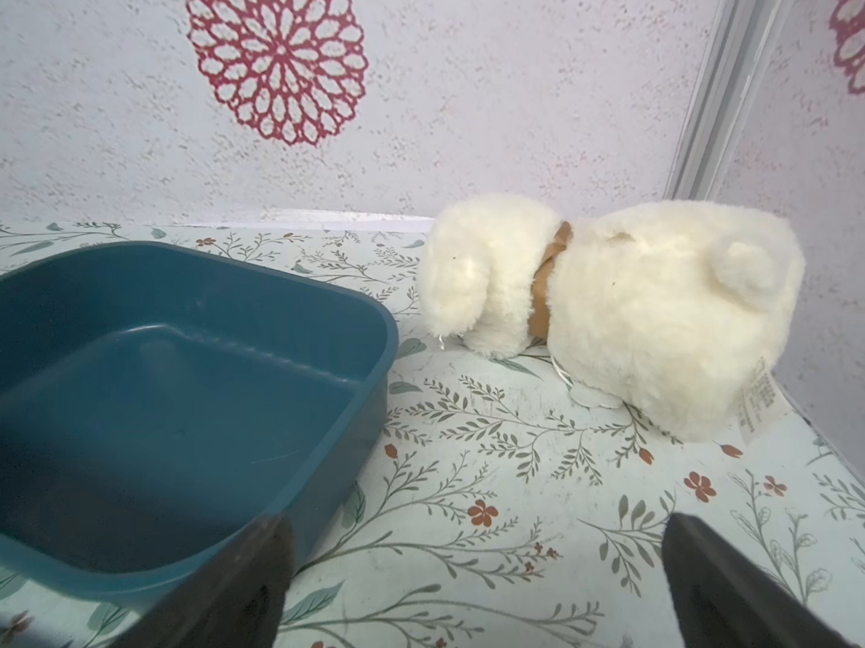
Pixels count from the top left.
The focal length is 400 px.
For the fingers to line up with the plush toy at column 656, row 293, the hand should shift 0.085 m to the right.
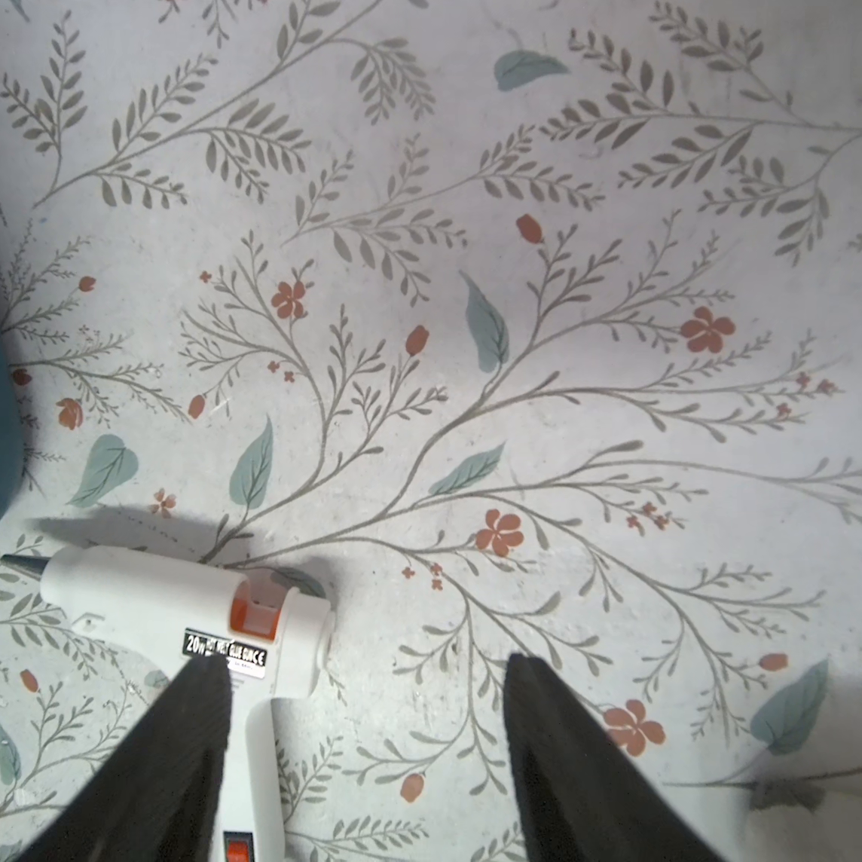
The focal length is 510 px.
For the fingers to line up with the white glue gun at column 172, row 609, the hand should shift 0.067 m to the left.
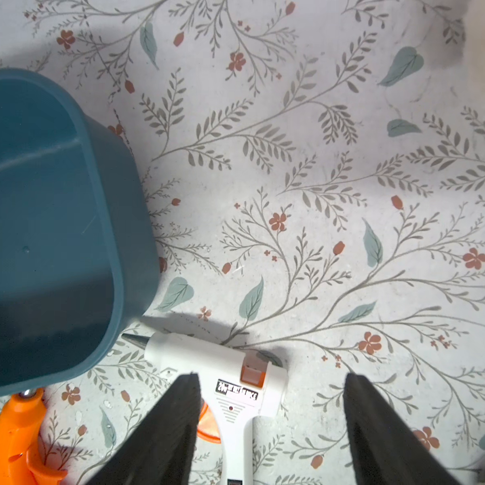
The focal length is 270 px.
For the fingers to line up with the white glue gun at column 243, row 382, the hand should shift 0.020 m to the left.
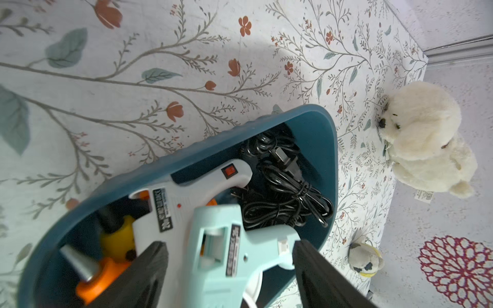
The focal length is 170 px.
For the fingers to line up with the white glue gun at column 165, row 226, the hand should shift 0.047 m to the left.
